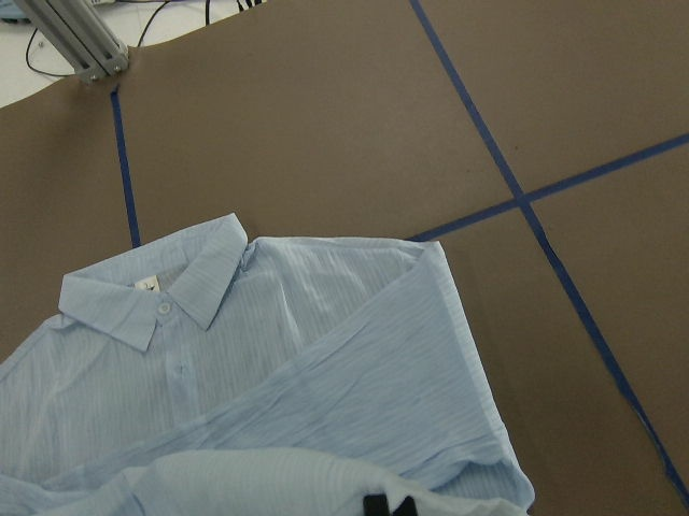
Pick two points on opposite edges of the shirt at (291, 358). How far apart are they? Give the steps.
Actual size ≈ 47.2 cm
Opposite edges: (13, 353), (479, 362)
Size in pixels = √((479 - 13)² + (362 - 353)²) = 466 px
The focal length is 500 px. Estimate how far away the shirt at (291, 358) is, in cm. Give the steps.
Depth = focal length × actual size / size in pixels = 500 × 47.2 / 466 = 50.6 cm
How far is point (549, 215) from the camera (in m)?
0.48
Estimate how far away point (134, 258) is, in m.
0.54
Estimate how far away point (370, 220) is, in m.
0.51
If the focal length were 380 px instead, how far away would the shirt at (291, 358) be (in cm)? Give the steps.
Depth = focal length × actual size / size in pixels = 380 × 47.2 / 466 = 38.5 cm
